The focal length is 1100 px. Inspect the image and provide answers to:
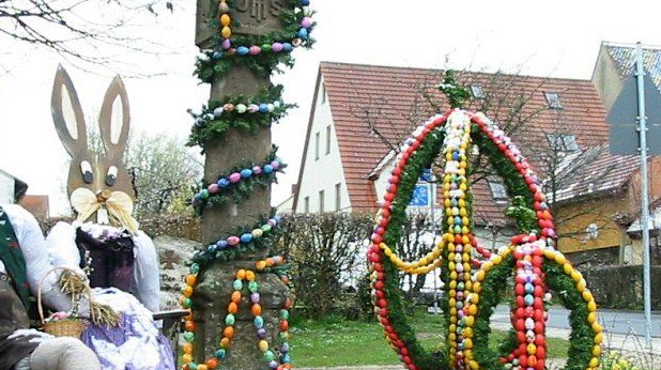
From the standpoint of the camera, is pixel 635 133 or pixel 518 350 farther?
pixel 635 133

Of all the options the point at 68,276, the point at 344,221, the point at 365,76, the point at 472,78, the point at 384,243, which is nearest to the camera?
the point at 68,276

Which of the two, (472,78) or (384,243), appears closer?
(384,243)

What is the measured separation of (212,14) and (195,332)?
7.19 ft

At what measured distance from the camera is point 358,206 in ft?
116

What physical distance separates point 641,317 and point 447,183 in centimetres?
1777

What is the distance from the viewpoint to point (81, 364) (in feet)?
16.8

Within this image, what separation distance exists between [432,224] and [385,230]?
10819mm

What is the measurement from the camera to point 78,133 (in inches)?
258

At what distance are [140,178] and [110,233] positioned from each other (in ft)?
125

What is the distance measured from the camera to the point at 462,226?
9065mm

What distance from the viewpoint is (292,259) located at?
19.6 metres

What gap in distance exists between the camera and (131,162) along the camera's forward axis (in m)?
44.8

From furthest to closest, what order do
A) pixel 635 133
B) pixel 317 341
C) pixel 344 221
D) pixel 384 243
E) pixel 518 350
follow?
pixel 344 221, pixel 317 341, pixel 635 133, pixel 384 243, pixel 518 350

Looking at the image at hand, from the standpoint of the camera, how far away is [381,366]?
43.6ft

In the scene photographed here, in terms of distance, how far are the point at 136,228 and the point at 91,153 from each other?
0.54 meters

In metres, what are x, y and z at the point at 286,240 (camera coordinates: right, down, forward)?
(-0.79, 0.99, 19.56)

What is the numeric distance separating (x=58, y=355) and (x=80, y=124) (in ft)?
6.07

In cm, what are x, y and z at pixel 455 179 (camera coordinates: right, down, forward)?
(102, -5, 905)

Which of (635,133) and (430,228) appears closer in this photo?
(635,133)

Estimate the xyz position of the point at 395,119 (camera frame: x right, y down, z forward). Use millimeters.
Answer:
(2028, -2061, 34541)

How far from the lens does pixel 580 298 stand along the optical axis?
7.28 m

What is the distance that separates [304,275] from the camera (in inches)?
774
